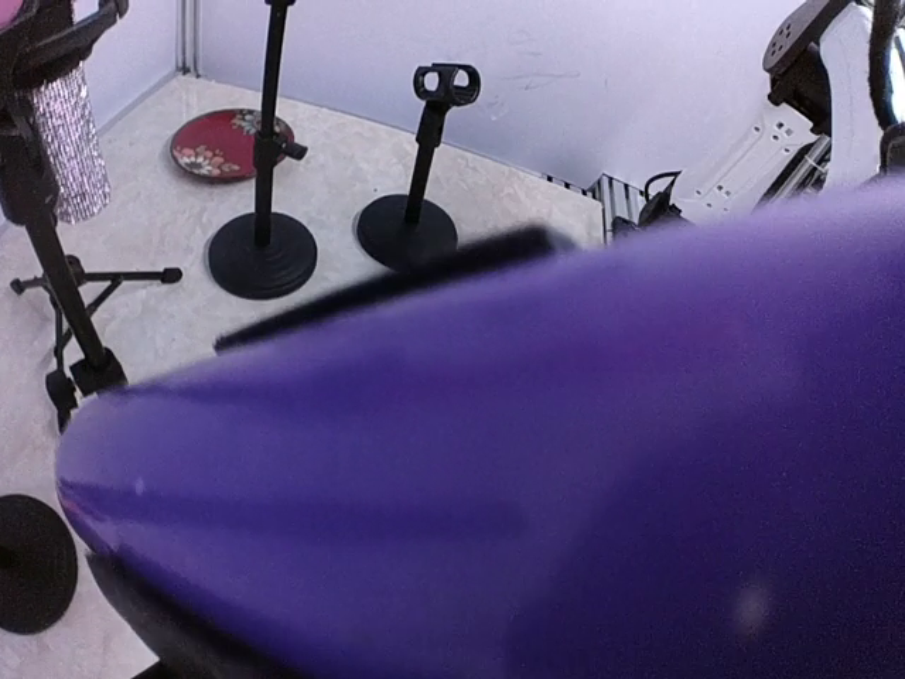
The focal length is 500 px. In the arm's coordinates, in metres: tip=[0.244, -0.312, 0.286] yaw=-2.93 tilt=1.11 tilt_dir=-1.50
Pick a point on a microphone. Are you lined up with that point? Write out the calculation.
Microphone: pixel (54, 85)
Going straight down, the gripper lands at: (359, 636)
Error right in the image ≈ -0.183 m
Error up in the image ≈ 0.168 m
Image right, in the arm's axes = (cos(yaw), sin(yaw)) = (cos(-2.93), sin(-2.93)) = (-0.978, -0.210)
Image up, in the arm's axes = (-sin(yaw), cos(yaw)) = (0.210, -0.978)
Move = error right × image right + error up × image up = -0.183 × (-0.978, -0.210) + 0.168 × (0.210, -0.978) = (0.214, -0.126) m
New position = tip + move = (0.244, -0.312) + (0.214, -0.126) = (0.458, -0.438) m
Length of the move = √(0.214² + (-0.126)²) = 0.248 m
Lined up (within 0.02 m)? 0.248 ≥ 0.02, so no
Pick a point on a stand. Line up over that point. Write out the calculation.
Stand: pixel (262, 255)
Going straight down, the gripper lands at: (359, 636)
Error right in the image ≈ -0.123 m
Error up in the image ≈ 0.327 m
Image right, in the arm's axes = (cos(yaw), sin(yaw)) = (cos(-2.93), sin(-2.93)) = (-0.978, -0.210)
Image up, in the arm's axes = (-sin(yaw), cos(yaw)) = (0.210, -0.978)
Move = error right × image right + error up × image up = -0.123 × (-0.978, -0.210) + 0.327 × (0.210, -0.978) = (0.189, -0.294) m
New position = tip + move = (0.244, -0.312) + (0.189, -0.294) = (0.433, -0.606) m
Length of the move = √(0.189² + (-0.294)²) = 0.350 m
Already lined up (within 0.02 m)? 0.350 ≥ 0.02, so no
